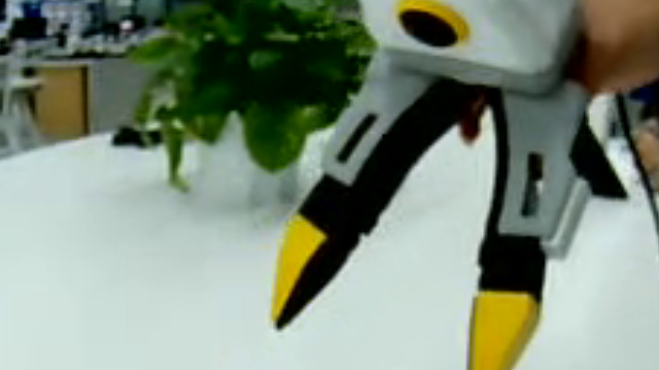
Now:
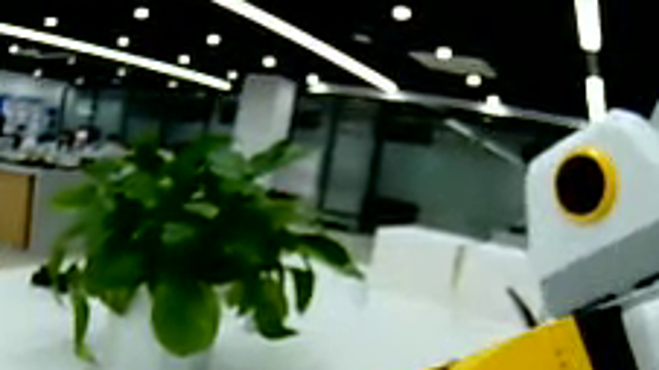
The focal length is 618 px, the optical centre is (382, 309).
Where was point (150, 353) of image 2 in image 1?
[241, 175]
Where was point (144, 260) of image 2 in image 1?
[234, 86]
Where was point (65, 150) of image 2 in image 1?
[112, 40]
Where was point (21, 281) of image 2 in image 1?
[102, 143]
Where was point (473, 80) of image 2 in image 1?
out of view
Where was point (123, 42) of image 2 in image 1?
out of view
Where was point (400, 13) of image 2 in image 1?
out of view
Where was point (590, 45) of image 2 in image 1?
out of view
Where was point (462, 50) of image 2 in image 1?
out of view
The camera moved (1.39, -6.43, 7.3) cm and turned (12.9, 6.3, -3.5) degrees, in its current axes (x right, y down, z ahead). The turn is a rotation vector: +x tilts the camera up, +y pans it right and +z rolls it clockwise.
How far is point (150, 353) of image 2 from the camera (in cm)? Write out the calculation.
Same point in image 1: (241, 175)
Lens distortion: too large to triangulate
Estimated depth ~ 67.4 cm
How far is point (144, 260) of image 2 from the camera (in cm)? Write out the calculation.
Same point in image 1: (234, 86)
Lens distortion: too large to triangulate
Estimated depth ~ 61.9 cm
